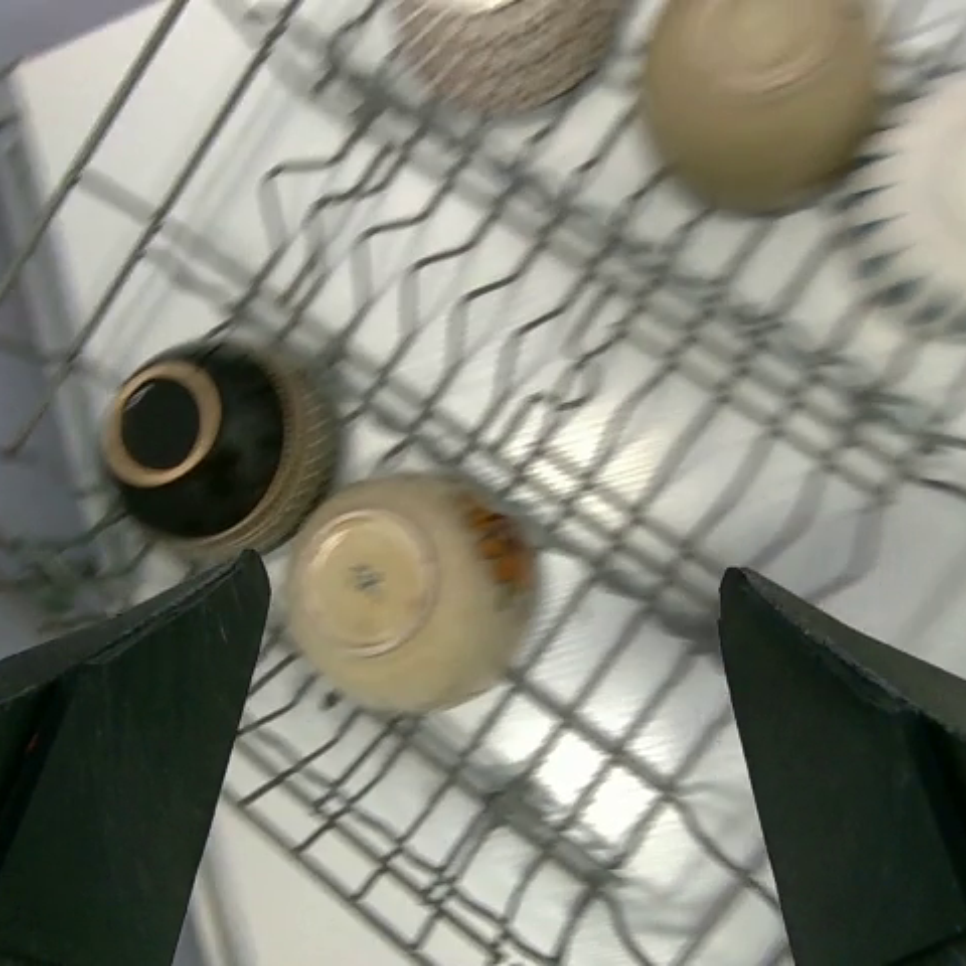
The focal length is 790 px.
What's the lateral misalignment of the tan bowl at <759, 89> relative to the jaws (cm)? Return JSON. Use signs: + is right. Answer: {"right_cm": 9.8}
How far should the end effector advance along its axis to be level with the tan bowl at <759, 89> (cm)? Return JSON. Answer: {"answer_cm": 24.2}
